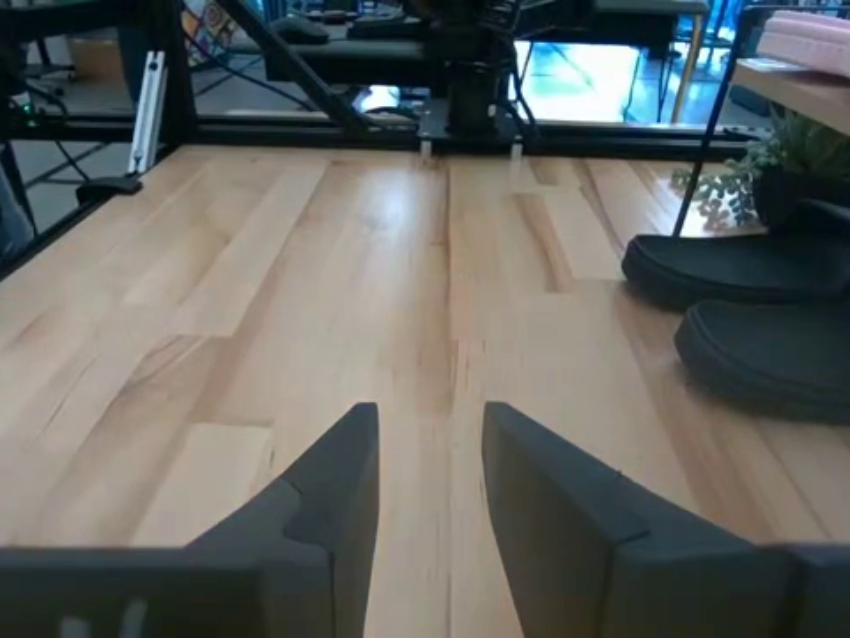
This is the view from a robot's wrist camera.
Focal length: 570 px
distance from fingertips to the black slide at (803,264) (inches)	15.6
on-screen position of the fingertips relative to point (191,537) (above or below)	above
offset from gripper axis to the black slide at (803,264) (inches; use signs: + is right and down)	10.8, 1.8
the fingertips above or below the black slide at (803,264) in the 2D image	below
